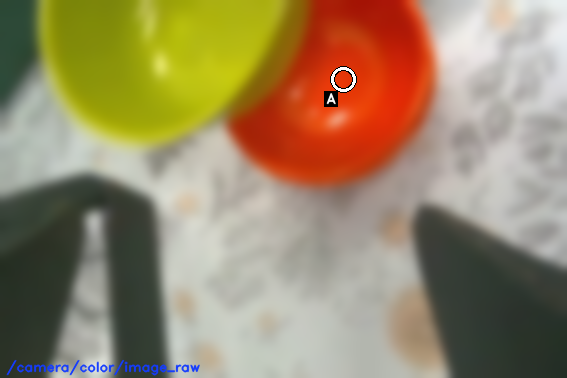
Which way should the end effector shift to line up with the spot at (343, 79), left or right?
Right

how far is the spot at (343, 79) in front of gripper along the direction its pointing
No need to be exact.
15 cm

